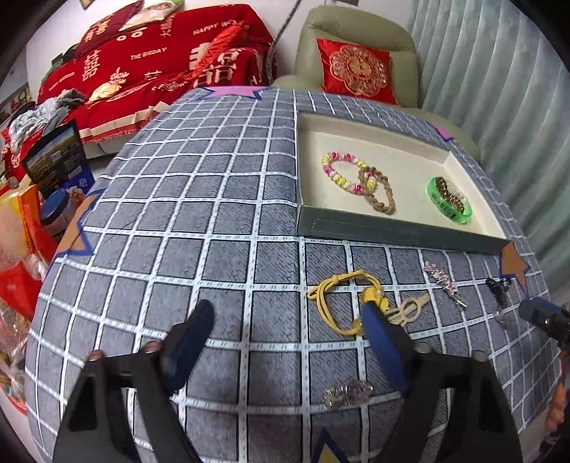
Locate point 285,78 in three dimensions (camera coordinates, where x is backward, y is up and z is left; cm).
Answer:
(-71.1, 67.2, 0.7)

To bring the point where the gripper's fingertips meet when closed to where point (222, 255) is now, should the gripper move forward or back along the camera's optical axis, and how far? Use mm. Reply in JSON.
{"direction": "forward", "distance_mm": 39}

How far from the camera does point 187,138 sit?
0.898 feet

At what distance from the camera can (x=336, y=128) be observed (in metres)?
0.300

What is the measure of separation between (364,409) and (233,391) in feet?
0.286

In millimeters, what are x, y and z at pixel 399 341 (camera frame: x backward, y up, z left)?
(-74, -39, -45)

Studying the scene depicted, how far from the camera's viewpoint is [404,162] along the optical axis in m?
0.291

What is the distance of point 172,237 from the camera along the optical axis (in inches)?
6.83

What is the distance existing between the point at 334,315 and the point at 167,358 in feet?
0.382

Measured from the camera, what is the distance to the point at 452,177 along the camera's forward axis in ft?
0.986

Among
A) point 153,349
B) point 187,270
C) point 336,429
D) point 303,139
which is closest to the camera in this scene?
point 153,349

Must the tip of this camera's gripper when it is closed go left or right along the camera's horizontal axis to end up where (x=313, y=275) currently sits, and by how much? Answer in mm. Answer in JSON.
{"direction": "right", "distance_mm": 20}

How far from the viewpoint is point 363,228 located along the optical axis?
0.571ft

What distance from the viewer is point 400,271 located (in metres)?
0.175

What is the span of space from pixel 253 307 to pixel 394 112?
612 mm

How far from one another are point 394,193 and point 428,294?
12.8cm

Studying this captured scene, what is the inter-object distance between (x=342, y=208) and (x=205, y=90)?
498mm

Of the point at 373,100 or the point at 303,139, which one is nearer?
the point at 303,139

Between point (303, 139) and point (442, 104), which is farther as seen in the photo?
point (442, 104)

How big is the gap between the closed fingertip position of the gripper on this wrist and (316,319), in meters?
0.032

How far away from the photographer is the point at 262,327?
0.140m

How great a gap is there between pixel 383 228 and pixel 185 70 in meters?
1.495

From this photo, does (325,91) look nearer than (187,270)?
No

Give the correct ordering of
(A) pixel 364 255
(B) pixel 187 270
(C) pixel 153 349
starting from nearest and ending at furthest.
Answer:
(C) pixel 153 349 < (B) pixel 187 270 < (A) pixel 364 255

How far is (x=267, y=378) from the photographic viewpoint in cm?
12.0

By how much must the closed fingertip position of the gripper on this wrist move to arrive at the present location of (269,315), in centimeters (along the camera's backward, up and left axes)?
(-1.5, -1.4, 1.2)

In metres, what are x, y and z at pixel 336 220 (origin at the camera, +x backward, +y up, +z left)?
(-0.169, 0.018, -0.038)
